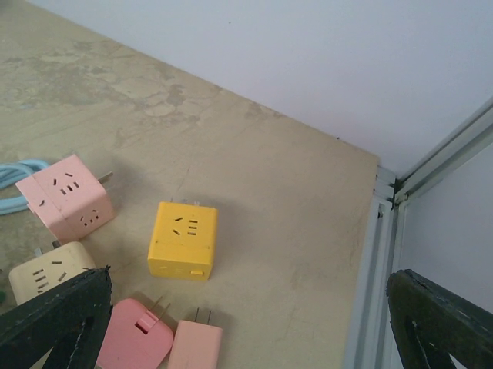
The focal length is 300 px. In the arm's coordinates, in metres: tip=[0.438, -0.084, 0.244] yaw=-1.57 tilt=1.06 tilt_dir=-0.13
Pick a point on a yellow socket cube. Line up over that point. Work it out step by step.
Yellow socket cube: at (182, 247)
Going straight down, the gripper lands at: (197, 348)
Error right in the image: about -0.024 m
Error up in the image: about 0.078 m
Image right, in the arm's axes = (cos(yaw), sin(yaw)) = (cos(-1.57), sin(-1.57)) = (0.001, -1.000)
Image up, in the arm's axes = (-sin(yaw), cos(yaw)) = (1.000, 0.001)
Move = error right * image right + error up * image up = -0.024 * (0.001, -1.000) + 0.078 * (1.000, 0.001) = (0.078, 0.024) m
Target = tip + move = (0.438, -0.084) + (0.078, 0.024) = (0.516, -0.060) m
Length of the move = sqrt(0.078^2 + 0.024^2) = 0.082 m
Lined up before moving (within 0.02 m)? 0.082 >= 0.02, so no
